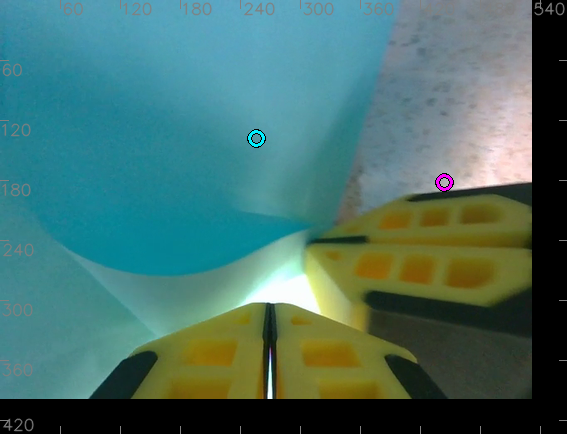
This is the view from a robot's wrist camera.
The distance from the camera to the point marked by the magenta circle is 15.0 cm.
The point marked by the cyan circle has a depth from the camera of 8.9 cm.
